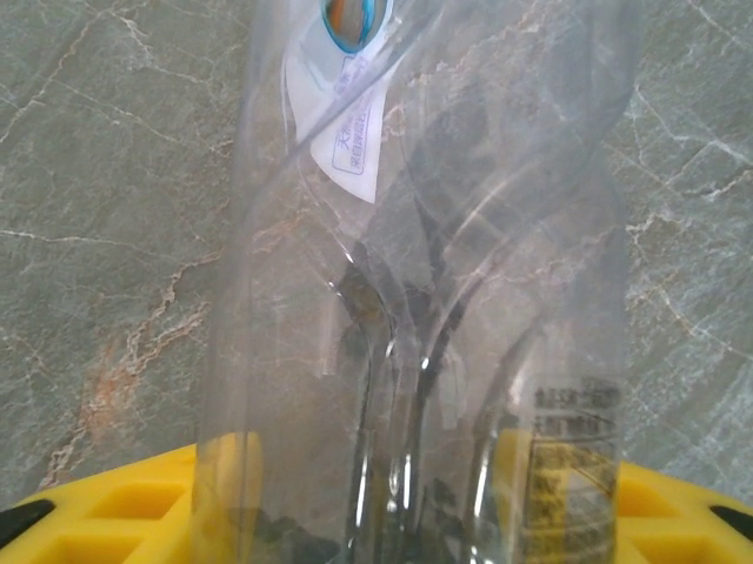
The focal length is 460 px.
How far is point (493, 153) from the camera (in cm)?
10.0
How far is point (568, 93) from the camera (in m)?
0.102
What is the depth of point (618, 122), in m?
0.101
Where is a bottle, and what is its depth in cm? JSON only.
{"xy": [425, 302], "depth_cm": 9.4}
